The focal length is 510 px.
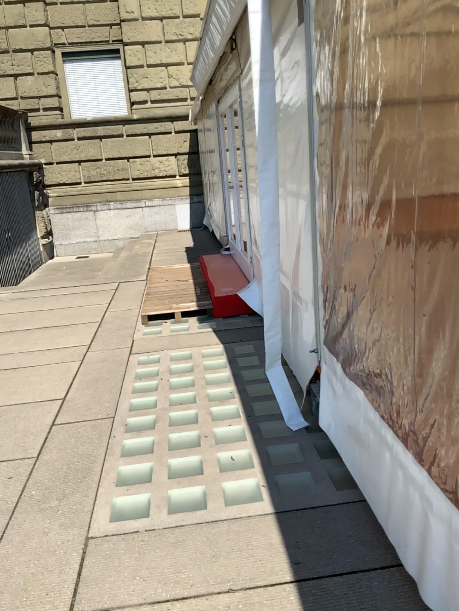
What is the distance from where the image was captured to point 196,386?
3645 mm

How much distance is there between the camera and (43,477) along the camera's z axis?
269 centimetres

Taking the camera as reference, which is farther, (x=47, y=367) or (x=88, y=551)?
(x=47, y=367)

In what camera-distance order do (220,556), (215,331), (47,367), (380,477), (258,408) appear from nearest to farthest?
(380,477) → (220,556) → (258,408) → (47,367) → (215,331)

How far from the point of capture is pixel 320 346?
2891 mm

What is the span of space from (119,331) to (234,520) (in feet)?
9.89

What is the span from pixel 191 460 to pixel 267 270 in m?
1.15

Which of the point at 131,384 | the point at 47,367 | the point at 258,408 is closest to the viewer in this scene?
the point at 258,408

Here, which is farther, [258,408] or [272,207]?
[258,408]

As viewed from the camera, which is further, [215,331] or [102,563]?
[215,331]

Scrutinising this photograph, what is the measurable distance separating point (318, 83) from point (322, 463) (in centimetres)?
194

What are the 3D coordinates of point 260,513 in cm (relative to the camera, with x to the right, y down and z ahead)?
(15, 97, 229)

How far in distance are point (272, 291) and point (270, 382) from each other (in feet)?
1.87

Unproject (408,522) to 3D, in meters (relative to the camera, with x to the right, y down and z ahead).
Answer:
(0.61, 0.75, 1.70)

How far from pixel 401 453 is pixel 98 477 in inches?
63.4

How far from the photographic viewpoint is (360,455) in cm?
219

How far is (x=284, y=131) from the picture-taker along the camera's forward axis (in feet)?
9.99

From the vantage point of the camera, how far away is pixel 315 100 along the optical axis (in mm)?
2578

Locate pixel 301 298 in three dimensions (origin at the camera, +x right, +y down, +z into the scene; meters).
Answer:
(0.42, 0.00, 2.92)

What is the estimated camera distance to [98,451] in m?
2.89

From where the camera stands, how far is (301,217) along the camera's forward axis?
283cm

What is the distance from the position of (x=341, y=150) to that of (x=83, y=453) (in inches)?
85.3

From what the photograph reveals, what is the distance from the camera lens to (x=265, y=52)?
2674 millimetres
